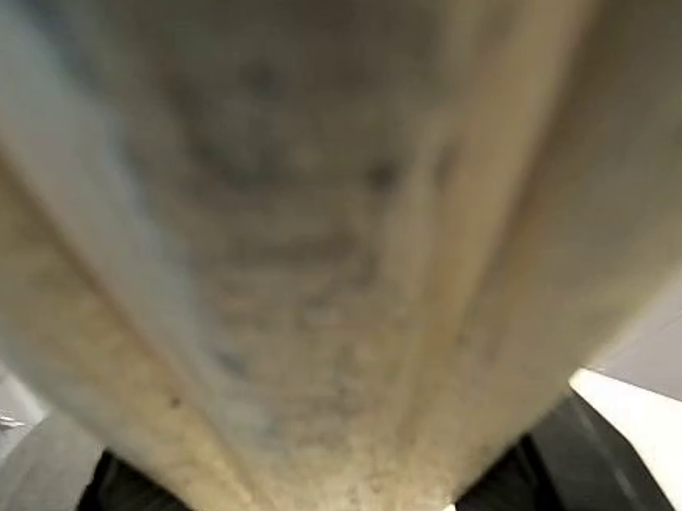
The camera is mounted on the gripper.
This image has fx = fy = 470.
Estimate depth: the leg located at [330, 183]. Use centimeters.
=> About 4.6 cm.
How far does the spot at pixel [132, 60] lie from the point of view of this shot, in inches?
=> 1.8 in.
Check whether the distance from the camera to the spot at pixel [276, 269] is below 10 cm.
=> Yep.
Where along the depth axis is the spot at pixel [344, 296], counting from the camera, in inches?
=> It's 2.1 in away.
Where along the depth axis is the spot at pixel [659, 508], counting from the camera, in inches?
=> It's about 2.2 in away.
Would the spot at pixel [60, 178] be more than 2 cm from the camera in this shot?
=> Yep.
